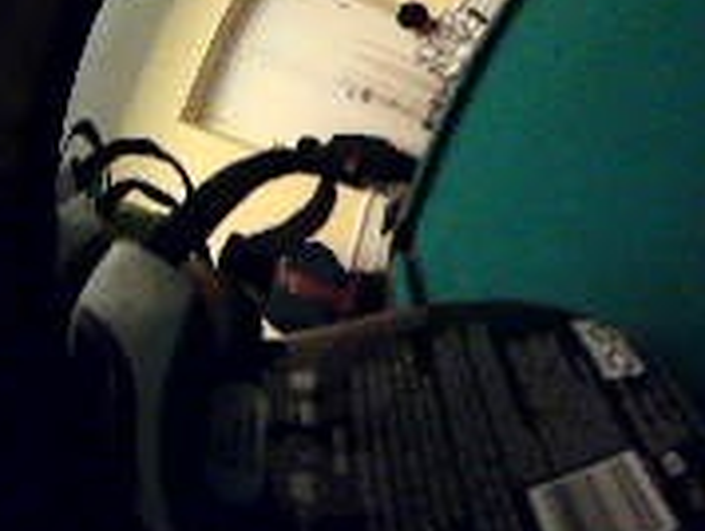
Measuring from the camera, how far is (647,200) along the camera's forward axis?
110mm

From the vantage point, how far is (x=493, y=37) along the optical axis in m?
0.534

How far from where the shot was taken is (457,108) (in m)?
0.636

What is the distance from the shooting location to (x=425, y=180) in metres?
0.726
